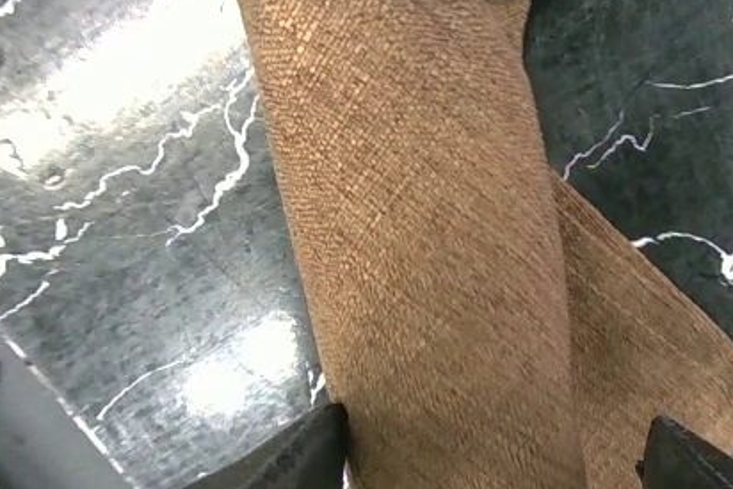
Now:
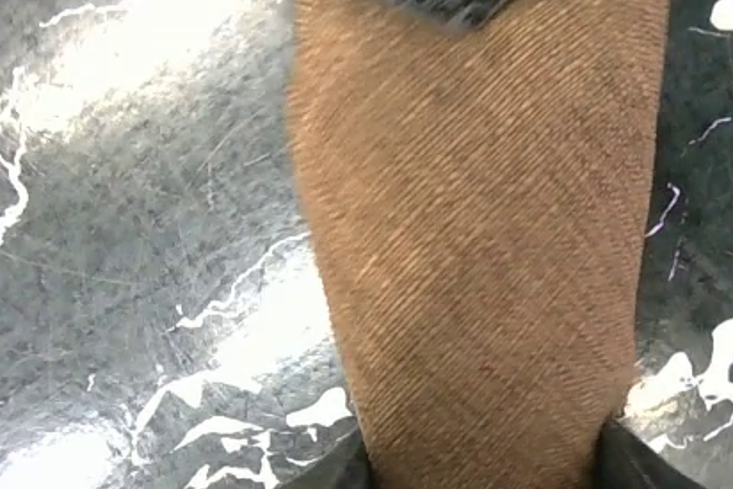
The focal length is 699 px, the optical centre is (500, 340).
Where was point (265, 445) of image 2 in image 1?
hidden
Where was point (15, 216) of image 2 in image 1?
[234, 180]
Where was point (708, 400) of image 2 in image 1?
out of view
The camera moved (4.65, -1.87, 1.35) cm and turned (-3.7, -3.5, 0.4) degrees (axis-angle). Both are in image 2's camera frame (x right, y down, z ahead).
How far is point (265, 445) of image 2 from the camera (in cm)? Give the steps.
Match in image 1: hidden, so can't triangulate
Estimated depth: about 15.3 cm
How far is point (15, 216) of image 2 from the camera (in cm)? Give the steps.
Match in image 1: (234, 180)
Lens distortion: small
Corrected for the turn = (234, 180) rotated by (3.7, 3.5, -0.4) degrees = (277, 137)
Parallax in x = 277 - 15 = 262 px
Pixels from centre = 277 - 500 = -223 px
Depth = (focal length * move right - pixels from centre * move ahead) / parallax = (699 * 4.65 - (-223) * 1.35) / 262 = (3250.35 - (-301.05)) / 262 = 3551.4 / 262 = 13.6 cm
